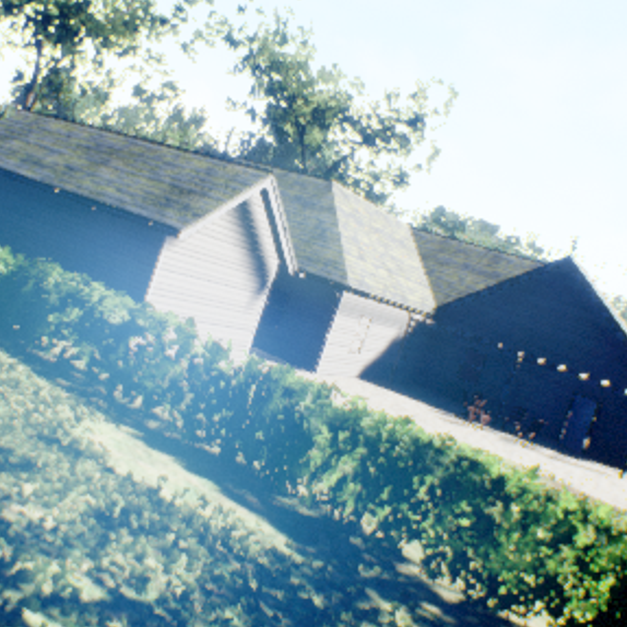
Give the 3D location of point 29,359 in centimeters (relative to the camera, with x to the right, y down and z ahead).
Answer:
(-538, 84, 1284)

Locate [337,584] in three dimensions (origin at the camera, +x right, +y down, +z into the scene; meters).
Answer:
(0.25, 3.18, 8.60)

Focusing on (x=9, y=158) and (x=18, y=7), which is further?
(x=18, y=7)

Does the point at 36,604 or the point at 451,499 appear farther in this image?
the point at 451,499

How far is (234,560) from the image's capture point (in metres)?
7.73

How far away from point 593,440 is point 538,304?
6.11 metres

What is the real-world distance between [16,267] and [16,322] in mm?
1229

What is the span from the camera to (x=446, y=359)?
34.1 m

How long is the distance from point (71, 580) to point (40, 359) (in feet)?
28.6

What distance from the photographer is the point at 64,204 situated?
18984 millimetres

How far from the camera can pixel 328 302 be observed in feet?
85.5

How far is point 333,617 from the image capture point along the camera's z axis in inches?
298

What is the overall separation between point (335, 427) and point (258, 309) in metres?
11.2

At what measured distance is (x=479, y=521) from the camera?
9.58 metres

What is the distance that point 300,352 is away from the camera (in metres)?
26.4

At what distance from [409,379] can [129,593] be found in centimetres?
2915

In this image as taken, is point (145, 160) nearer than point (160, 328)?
No

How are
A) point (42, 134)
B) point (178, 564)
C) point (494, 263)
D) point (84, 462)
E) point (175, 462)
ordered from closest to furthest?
point (178, 564)
point (84, 462)
point (175, 462)
point (42, 134)
point (494, 263)

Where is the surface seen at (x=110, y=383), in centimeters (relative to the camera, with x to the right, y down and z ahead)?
(-380, 127, 1280)

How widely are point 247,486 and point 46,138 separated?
1579 cm

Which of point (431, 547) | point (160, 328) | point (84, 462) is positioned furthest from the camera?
point (160, 328)

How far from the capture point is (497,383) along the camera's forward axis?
32.9 m

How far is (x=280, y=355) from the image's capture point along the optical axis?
26767mm
